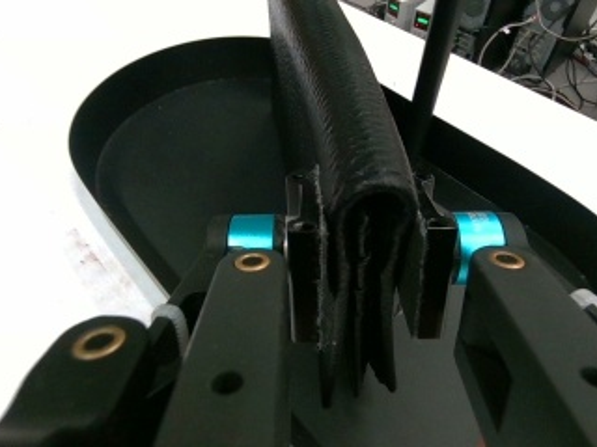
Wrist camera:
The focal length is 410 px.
Comparing how far the surface at (x=342, y=136) and the surface at (x=168, y=200) are from the camera, the farther is the surface at (x=168, y=200).
Between the tray floor at (x=170, y=140) and the surface at (x=573, y=354), the nearer to the camera turns out to be the surface at (x=573, y=354).
Looking at the surface at (x=426, y=21) and the surface at (x=101, y=159), what sits nearer the lens is the surface at (x=101, y=159).
Seen from the camera, the surface at (x=497, y=41) lies at a depth of 1.37 meters.
The surface at (x=540, y=77) has a depth from the camera of 1.39 meters.
